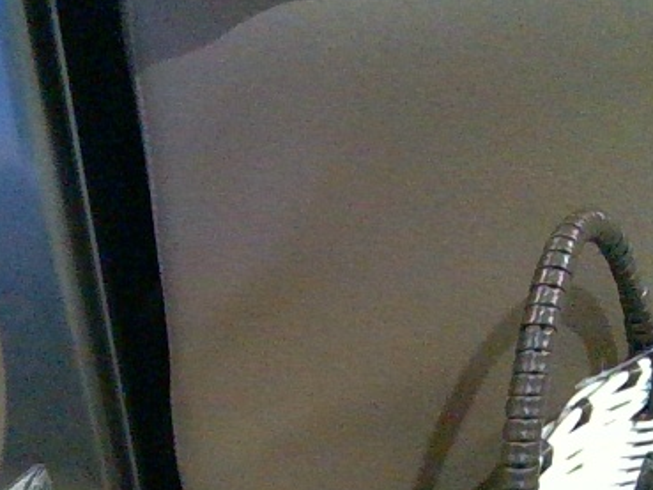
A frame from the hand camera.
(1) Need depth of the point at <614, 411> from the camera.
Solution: 297 mm.
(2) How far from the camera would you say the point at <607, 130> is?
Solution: 300 mm.
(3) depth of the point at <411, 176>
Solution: 304 mm.
